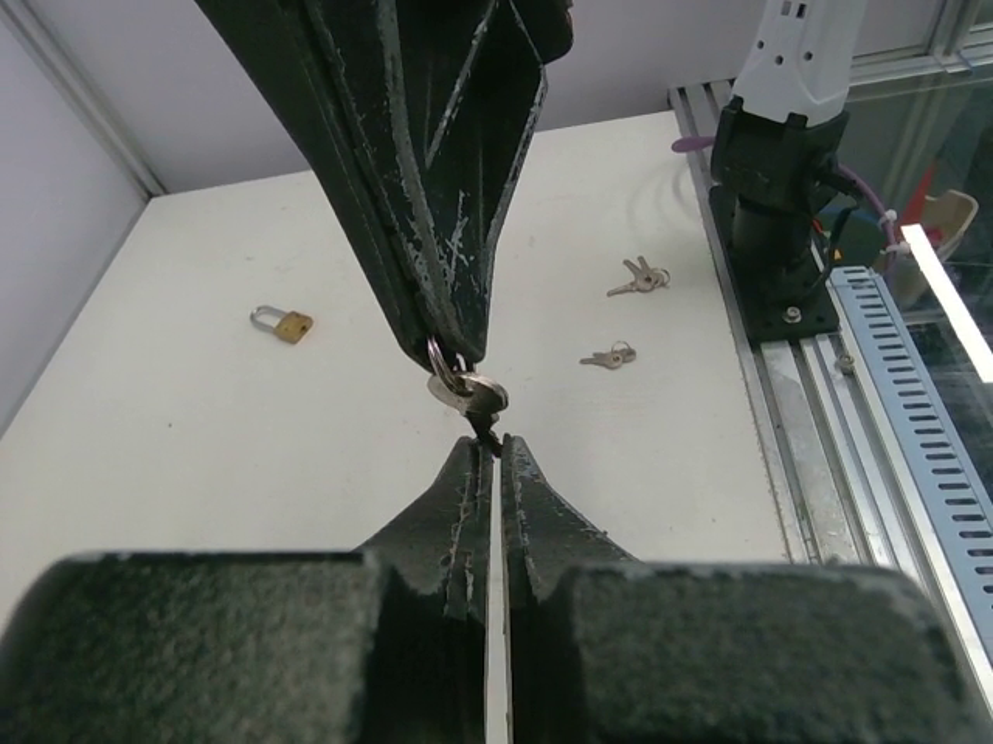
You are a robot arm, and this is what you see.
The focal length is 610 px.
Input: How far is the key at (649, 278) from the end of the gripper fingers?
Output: 438 millimeters
